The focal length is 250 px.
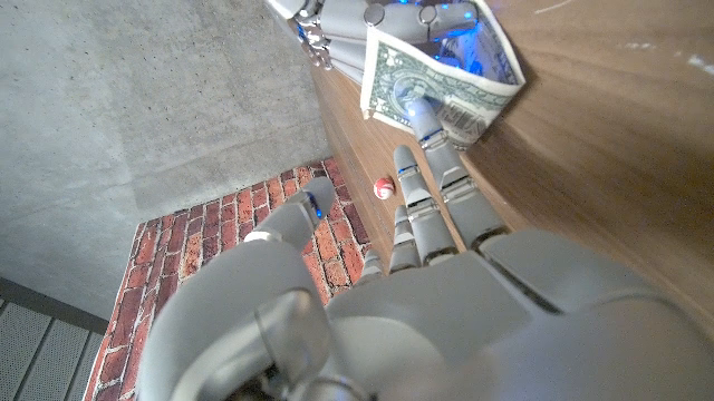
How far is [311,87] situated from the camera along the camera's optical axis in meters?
0.990

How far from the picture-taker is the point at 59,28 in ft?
2.218

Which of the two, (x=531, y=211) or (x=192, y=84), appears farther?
(x=192, y=84)

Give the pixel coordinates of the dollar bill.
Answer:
(438,82)

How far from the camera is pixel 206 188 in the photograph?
1.127 meters

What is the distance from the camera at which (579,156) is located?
0.116 m

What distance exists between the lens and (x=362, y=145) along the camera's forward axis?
0.534 meters

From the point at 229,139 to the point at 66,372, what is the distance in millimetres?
1362

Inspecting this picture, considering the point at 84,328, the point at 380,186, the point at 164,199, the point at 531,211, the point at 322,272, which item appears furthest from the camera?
the point at 84,328

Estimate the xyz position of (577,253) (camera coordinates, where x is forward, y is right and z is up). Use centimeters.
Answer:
(6.1, 5.5, -1.0)

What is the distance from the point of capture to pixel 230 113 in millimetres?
958

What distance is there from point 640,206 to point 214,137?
3.774 feet

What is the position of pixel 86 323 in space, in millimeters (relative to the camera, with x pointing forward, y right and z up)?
(1389, -1481, -599)

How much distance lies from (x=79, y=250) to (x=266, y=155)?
0.942 meters

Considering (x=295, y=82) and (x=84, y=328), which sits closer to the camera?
(x=295, y=82)

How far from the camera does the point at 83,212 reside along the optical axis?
1023mm

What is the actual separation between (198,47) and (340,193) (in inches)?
25.96

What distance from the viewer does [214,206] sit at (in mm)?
1105
